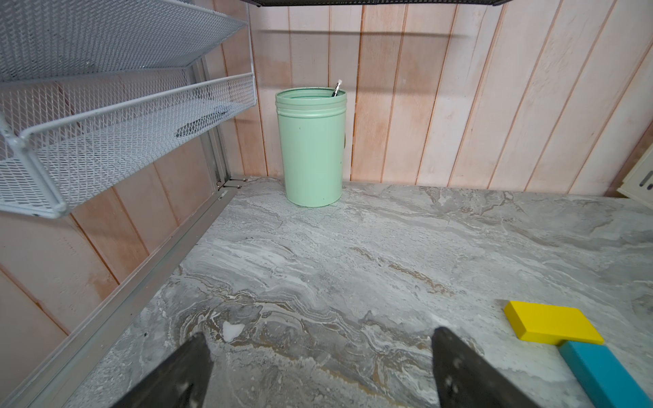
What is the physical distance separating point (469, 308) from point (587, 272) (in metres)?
0.170

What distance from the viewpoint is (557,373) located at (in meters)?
0.189

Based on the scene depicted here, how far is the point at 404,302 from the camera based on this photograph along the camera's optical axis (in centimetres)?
24.4

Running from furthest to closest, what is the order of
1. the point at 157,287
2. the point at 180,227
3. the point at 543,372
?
1. the point at 180,227
2. the point at 157,287
3. the point at 543,372

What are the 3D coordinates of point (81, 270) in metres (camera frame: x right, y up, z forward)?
(-0.258, -0.062, 0.246)

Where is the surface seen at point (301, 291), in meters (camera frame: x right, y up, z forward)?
(-0.021, -0.087, 0.257)

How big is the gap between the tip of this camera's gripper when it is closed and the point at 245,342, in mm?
153

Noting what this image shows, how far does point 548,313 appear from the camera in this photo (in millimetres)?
216

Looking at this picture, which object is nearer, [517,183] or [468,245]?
[468,245]

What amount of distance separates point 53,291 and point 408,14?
54.9 cm

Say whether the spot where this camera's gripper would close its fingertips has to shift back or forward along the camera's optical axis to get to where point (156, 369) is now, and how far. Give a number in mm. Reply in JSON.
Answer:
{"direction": "back", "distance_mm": 25}

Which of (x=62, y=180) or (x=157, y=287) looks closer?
(x=62, y=180)

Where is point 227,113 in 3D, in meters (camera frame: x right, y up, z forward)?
(-0.129, 0.123, 0.316)

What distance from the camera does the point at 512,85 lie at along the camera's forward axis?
0.384 m

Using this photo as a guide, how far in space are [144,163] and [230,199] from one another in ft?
0.745

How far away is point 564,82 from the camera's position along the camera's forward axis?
374mm

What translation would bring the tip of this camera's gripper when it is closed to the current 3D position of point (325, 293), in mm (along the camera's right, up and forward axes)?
(6, -38, 160)

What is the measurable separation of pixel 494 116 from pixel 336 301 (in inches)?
16.49

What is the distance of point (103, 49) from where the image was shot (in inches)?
8.33

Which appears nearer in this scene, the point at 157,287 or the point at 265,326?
the point at 265,326

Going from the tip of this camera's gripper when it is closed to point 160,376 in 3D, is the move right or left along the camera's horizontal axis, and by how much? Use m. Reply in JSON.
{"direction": "left", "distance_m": 0.048}

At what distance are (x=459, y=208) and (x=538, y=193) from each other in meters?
0.170

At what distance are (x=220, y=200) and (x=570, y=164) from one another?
0.655 m

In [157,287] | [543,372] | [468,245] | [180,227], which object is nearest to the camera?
[543,372]

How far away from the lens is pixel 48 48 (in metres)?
0.171

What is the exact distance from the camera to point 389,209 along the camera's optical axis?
0.383m

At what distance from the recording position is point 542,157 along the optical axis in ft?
1.402
